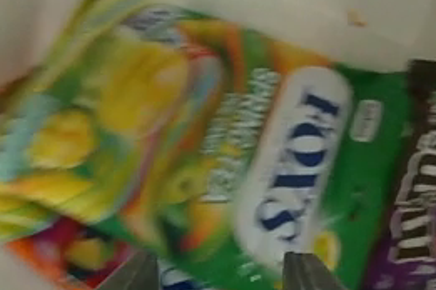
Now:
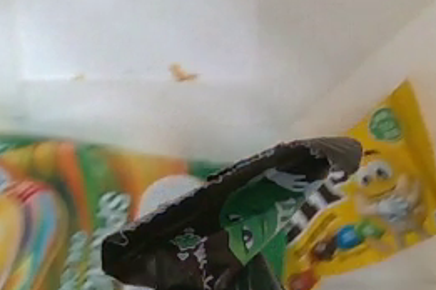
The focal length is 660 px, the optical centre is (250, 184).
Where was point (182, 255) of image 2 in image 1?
moved
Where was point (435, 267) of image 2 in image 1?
out of view
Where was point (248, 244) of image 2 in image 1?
moved
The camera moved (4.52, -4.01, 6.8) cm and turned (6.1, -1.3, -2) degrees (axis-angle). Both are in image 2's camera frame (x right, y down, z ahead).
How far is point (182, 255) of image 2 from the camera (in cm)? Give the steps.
Same point in image 1: it moved, so can't triangulate
Estimated depth ≈ 12.1 cm
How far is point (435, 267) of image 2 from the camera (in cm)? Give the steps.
Same point in image 1: out of view, so can't triangulate
Estimated depth ≈ 30.6 cm
